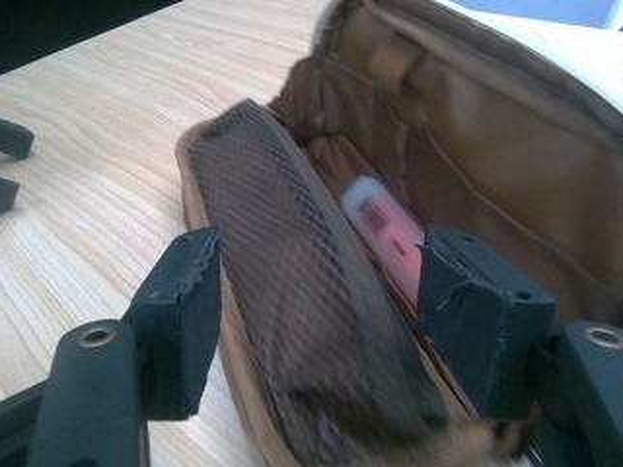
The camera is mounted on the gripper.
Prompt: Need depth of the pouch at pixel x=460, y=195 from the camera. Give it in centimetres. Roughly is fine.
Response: 17 cm

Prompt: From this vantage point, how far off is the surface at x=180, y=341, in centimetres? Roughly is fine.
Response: 7 cm

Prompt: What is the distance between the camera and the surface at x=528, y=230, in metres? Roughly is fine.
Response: 0.14 m

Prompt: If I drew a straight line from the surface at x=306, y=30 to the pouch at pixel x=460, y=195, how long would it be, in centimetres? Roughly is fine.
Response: 36 cm

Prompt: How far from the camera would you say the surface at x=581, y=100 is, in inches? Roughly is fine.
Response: 5 in

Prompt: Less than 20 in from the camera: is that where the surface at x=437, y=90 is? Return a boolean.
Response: True

